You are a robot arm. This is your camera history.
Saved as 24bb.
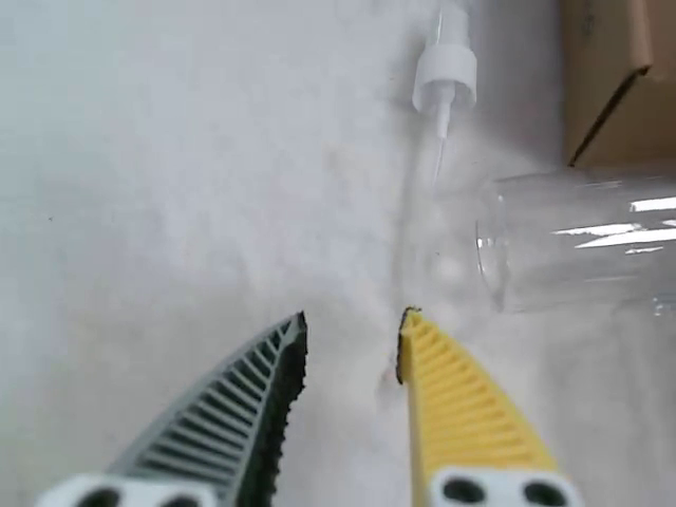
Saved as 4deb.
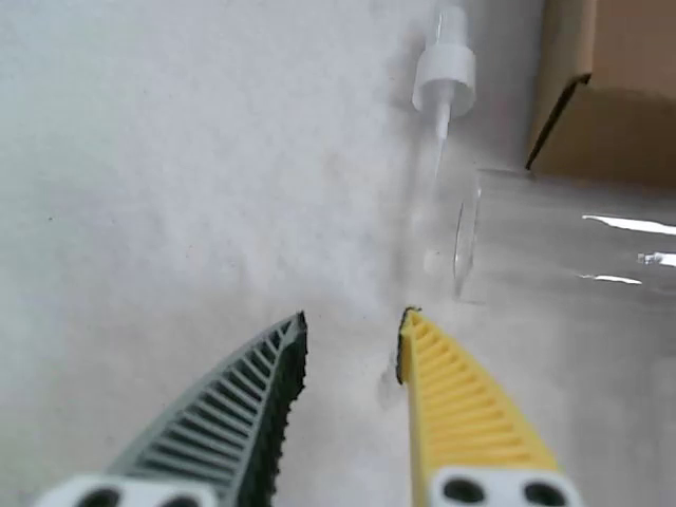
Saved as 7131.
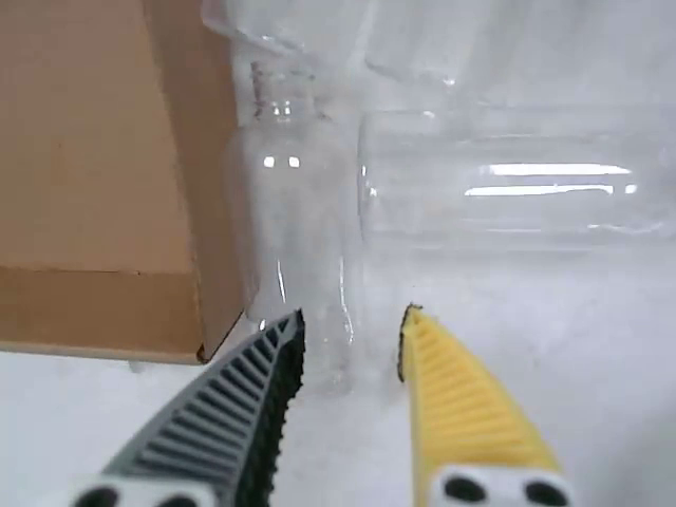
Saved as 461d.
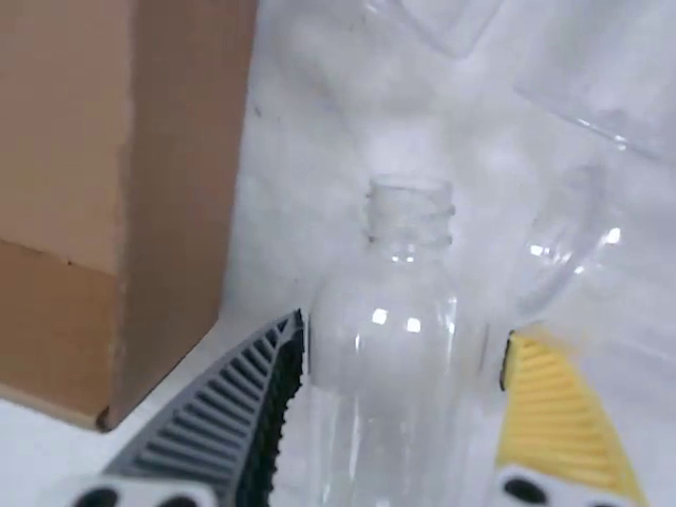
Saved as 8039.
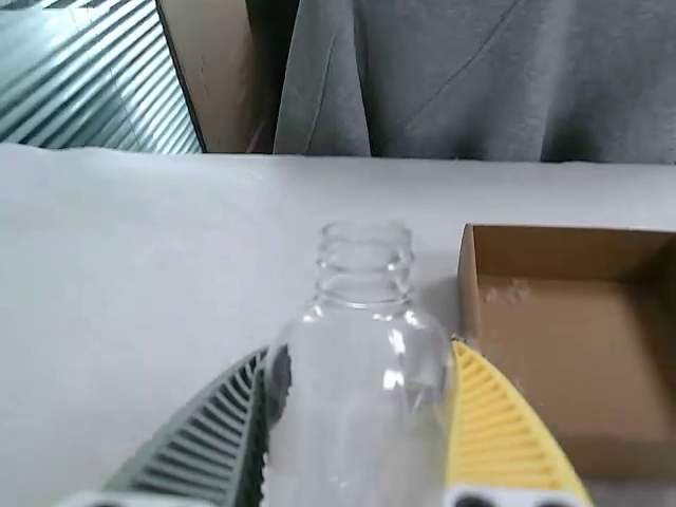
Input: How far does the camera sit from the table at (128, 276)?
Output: Approximately 40.0 cm.
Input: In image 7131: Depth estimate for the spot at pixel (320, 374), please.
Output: 21.2 cm.
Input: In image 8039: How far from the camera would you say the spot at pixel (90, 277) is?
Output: Around 40.3 cm.
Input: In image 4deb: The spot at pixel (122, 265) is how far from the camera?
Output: 18.4 cm from the camera.
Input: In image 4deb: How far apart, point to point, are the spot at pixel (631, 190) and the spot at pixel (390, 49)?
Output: Somewhere around 10.6 cm.
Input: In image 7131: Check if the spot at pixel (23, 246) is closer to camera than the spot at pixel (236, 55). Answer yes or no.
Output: No.
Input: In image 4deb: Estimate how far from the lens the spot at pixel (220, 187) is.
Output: The spot at pixel (220, 187) sits about 18.8 cm away.
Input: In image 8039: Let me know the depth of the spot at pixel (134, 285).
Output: The depth is 39.1 cm.
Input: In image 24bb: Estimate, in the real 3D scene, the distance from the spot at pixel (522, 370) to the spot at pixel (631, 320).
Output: Roughly 3.8 cm in a straight line.
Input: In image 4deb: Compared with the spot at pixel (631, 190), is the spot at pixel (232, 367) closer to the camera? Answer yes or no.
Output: Yes.
